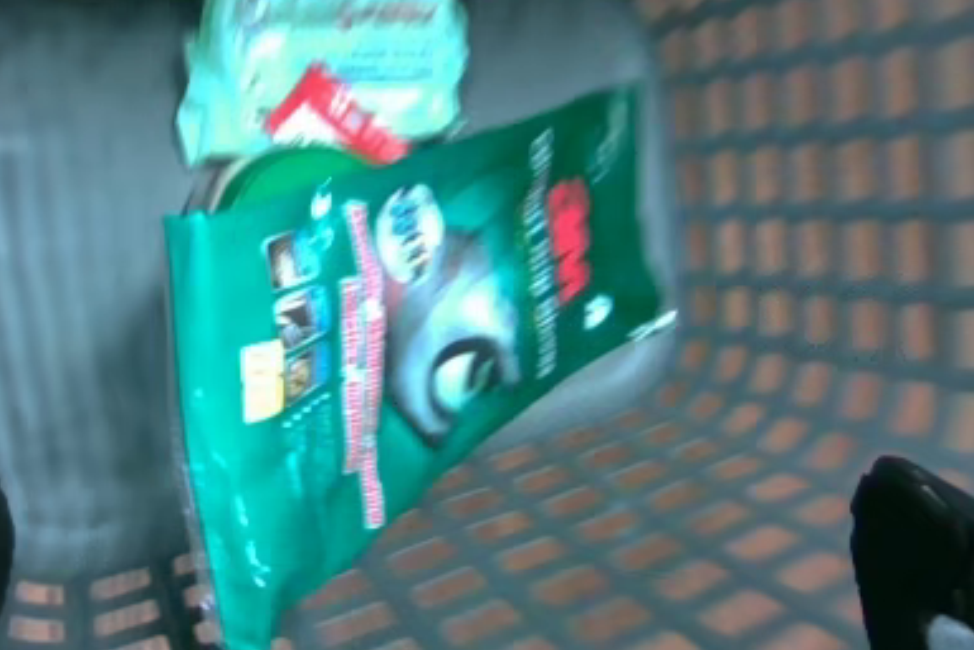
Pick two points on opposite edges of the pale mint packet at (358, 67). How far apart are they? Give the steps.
True span ≈ 11.6 cm
Edges: (185, 61), (464, 72)
Span in the image = √((464 - 185)² + (72 - 61)²) = 279 px
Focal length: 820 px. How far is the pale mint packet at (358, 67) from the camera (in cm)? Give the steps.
Depth = focal length · true span / span in the image = 820 · 11.6 / 279 = 34.1 cm
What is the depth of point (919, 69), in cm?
31.6
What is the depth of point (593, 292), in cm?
40.0
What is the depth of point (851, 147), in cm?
34.6
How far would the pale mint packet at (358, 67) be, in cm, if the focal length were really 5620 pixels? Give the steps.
Depth = focal length · true span / span in the image = 5620 · 11.6 / 279 = 233.7 cm
